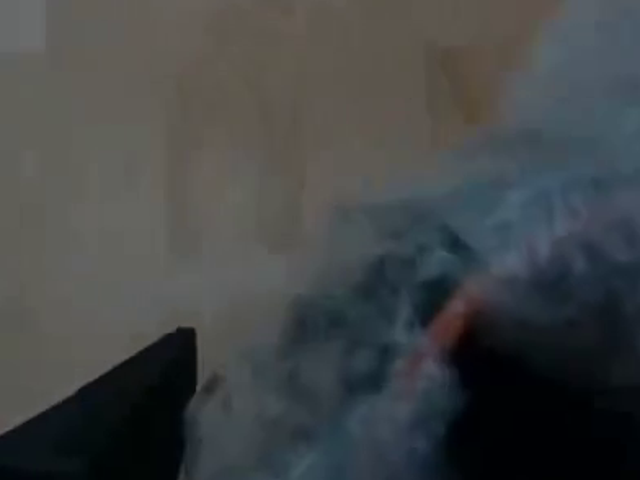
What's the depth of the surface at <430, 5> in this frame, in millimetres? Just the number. 162
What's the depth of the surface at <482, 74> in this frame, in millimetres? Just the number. 160
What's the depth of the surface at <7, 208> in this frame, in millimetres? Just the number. 145
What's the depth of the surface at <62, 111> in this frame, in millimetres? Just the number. 151
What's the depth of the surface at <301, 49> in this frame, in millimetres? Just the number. 158
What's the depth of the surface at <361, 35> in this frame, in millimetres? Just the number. 159
